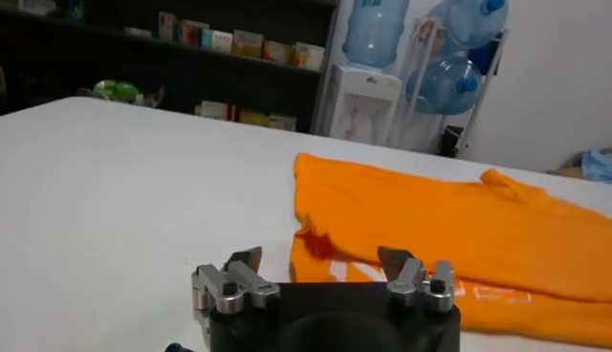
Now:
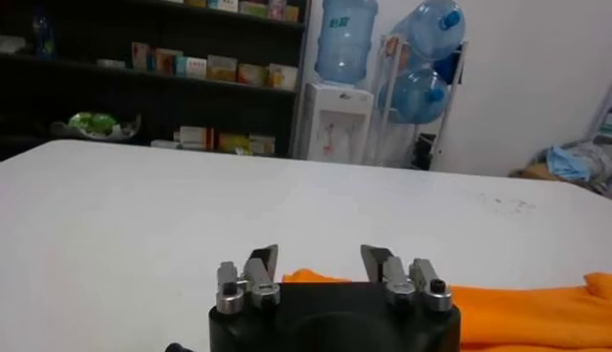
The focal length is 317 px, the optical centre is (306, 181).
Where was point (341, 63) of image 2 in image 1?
[371, 45]
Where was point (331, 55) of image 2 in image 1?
[361, 35]
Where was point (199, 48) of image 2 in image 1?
[225, 22]
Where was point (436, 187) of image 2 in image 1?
[467, 177]
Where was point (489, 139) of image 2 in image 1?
[519, 137]
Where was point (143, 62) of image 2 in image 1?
[170, 33]
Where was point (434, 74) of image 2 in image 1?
[469, 62]
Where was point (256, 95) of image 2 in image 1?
[280, 74]
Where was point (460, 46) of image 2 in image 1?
[500, 34]
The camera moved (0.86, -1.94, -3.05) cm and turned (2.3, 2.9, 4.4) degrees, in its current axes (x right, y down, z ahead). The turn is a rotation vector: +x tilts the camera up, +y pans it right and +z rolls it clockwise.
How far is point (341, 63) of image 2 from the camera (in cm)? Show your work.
Match in image 1: (371, 45)
Lens distortion: small
Corrected for the turn = (371, 45) rotated by (-2.3, -2.9, -4.4) degrees = (344, 57)
Parallax in y = 57 - 63 = -6 px, too small to triangulate
Estimated depth ≈ 151.8 cm
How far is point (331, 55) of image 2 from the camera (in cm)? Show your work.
Match in image 1: (361, 35)
Lens distortion: small
Corrected for the turn = (361, 35) rotated by (-2.3, -2.9, -4.4) degrees = (333, 48)
Parallax in y = 48 - 55 = -7 px, too small to triangulate
Estimated depth ≈ 149.9 cm
